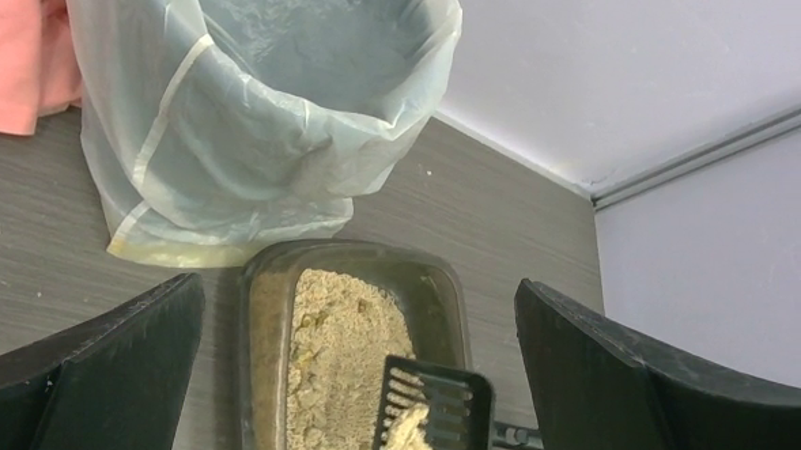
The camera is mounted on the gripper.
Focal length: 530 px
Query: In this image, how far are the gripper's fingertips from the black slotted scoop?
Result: Approximately 15.0 inches.
